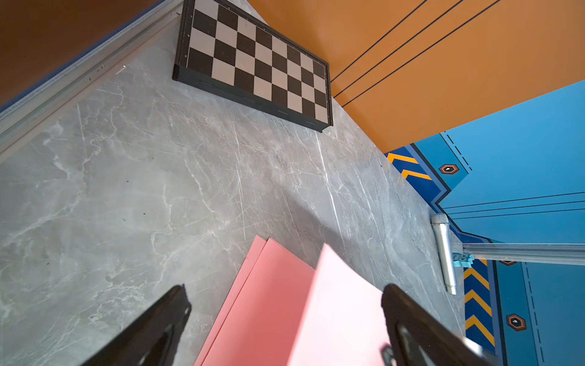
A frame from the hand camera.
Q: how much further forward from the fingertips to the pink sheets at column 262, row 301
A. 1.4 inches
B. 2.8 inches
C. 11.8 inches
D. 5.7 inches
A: D
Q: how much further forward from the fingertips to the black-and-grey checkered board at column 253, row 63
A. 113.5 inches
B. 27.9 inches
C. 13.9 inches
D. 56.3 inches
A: C
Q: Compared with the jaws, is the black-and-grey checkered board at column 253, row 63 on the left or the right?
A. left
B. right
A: A
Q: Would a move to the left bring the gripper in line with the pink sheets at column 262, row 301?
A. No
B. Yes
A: B
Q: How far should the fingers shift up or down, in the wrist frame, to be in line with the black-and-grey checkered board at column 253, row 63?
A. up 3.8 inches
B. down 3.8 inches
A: A
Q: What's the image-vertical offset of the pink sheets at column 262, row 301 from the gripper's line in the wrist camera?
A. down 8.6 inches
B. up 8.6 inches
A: A
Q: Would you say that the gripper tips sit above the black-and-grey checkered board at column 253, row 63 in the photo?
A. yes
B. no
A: B
